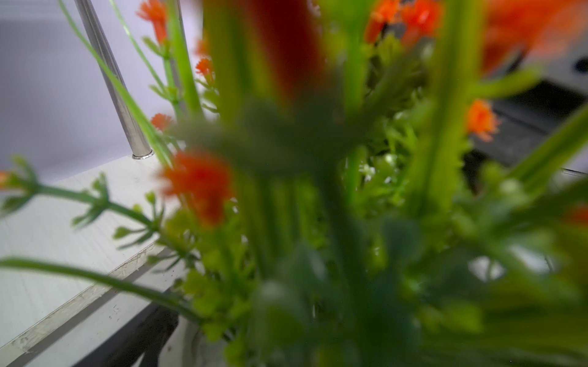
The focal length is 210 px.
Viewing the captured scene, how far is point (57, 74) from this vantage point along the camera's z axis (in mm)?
354

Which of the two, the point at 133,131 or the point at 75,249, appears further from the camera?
the point at 133,131

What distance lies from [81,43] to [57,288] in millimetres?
415

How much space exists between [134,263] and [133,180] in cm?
13.6

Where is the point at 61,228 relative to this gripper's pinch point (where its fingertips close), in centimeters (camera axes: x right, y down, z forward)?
(-23.6, -0.4, 11.6)

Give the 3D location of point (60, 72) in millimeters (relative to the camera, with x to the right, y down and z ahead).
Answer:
(-398, -175, 356)

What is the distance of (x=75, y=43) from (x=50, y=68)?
5.8 cm

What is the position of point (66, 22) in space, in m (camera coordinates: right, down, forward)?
(-0.376, -0.249, 0.345)

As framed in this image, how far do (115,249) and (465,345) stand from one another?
25.2 centimetres

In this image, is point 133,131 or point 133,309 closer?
point 133,309

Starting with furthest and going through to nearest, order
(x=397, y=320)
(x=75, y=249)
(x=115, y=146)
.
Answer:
(x=115, y=146)
(x=75, y=249)
(x=397, y=320)

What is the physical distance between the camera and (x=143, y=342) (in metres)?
0.067

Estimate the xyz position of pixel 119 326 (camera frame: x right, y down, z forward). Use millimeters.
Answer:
(-166, 134, 200)

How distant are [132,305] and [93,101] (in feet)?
1.290

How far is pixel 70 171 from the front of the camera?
1.324 feet

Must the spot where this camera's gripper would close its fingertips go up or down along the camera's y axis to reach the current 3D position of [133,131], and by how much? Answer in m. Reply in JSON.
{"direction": "up", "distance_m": 0.118}

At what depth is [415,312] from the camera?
0.061 meters

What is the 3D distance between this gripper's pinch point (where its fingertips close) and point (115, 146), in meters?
0.538

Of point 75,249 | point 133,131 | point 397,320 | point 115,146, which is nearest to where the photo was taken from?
point 397,320

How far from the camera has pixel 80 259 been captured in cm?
18.3

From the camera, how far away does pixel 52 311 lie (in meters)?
0.150

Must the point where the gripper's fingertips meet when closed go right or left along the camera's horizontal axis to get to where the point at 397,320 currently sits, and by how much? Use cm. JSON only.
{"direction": "right", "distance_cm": 2.9}

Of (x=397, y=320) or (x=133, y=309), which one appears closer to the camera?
(x=397, y=320)

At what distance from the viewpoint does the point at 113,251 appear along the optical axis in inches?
7.49

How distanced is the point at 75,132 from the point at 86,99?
0.210 feet

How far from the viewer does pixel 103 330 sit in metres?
0.198

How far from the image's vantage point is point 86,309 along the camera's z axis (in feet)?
0.694
